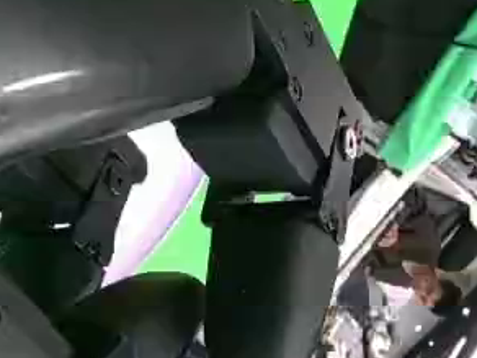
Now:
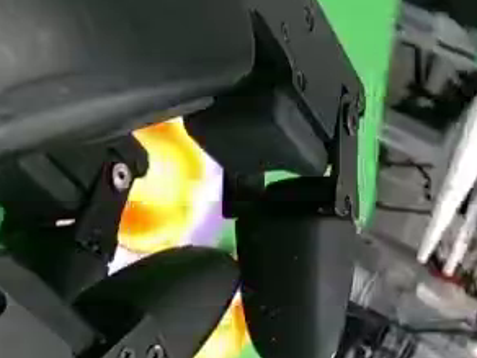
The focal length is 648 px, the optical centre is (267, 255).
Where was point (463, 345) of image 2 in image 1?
out of view
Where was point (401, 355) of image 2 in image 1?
out of view
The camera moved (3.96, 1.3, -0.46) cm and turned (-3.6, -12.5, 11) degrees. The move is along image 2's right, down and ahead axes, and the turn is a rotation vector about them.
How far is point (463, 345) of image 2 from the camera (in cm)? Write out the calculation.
In image 1: out of view, so can't triangulate
Depth by eye ≈ 271.2 cm
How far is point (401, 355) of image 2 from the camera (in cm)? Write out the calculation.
In image 1: out of view, so can't triangulate
Depth by eye ≈ 298.2 cm
